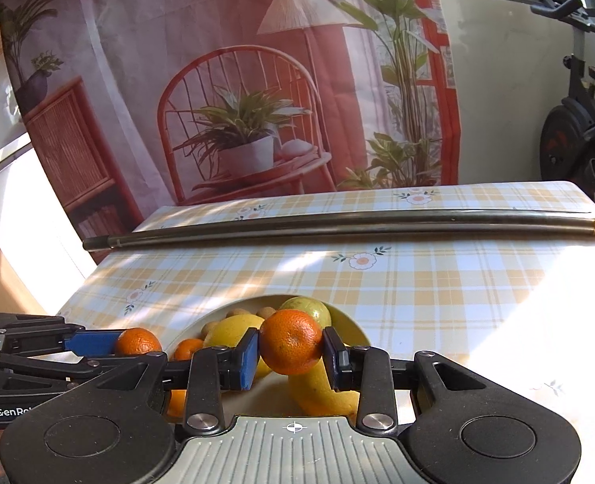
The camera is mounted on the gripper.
**Question:** How far back from the lens is the printed backdrop at (241,105)?
**Answer:** 0.663 metres

**Question:** The spot at pixel (439,84) and the spot at pixel (182,145): which of them is farther from the lens?
**Answer:** The spot at pixel (439,84)

**Question:** Camera-to-spot at pixel (216,125) range?
**Answer:** 0.670 metres

**Question:** Less than 0.4 metres between the lens and the spot at pixel (208,110)? True or false?
**Answer:** False

**Question:** Depth of the spot at pixel (262,404) from the viewer?
**Answer:** 0.208 metres

**Question:** Distance from camera: which is greater, the spot at pixel (246,194) or the spot at pixel (87,459)?
**Answer:** The spot at pixel (246,194)

